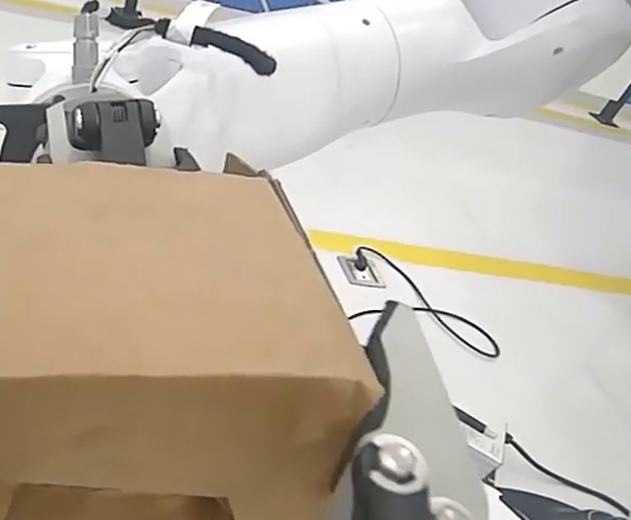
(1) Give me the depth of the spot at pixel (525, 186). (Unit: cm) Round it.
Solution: Depth: 276 cm.
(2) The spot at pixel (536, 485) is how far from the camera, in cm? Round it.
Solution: That's 143 cm.
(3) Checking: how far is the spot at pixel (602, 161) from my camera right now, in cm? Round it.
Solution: The spot at pixel (602, 161) sits about 333 cm away.
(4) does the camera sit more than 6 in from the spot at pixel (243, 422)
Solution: No.
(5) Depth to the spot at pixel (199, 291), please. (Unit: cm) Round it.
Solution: About 10 cm from the camera.
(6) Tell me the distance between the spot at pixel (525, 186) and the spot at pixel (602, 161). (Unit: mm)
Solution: Around 778 mm, point to point.
